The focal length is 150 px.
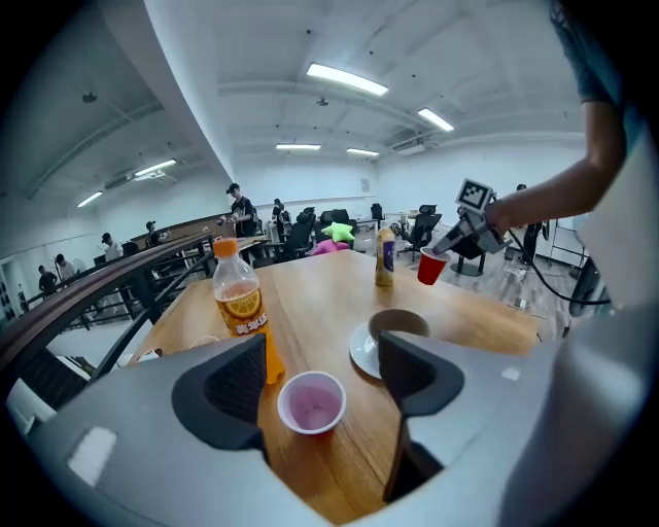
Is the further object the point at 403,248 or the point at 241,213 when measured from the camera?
the point at 403,248

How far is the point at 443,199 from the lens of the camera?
4303 mm

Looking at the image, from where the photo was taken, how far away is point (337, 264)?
31.88 inches

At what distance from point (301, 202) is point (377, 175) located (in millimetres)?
3864

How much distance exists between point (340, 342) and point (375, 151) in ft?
20.531

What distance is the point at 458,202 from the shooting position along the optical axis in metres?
0.267

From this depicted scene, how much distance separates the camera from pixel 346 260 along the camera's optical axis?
33.33 inches

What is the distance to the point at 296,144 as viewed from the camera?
366.3 centimetres

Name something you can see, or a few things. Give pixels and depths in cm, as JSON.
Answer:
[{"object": "saucer", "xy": [358, 349], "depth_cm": 27.8}]

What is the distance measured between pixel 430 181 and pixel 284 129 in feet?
16.604

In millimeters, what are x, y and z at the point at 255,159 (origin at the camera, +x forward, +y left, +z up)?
(4626, 2493, 3606)

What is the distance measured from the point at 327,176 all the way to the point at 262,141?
2.895m

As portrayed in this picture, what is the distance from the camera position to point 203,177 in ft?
13.449

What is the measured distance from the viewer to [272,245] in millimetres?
1731

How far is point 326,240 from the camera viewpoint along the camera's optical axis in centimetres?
169.5

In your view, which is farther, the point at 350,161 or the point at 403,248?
the point at 350,161

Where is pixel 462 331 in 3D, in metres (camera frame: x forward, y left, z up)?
(0.268, -0.309, -0.161)

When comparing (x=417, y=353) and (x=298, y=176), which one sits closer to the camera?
(x=417, y=353)
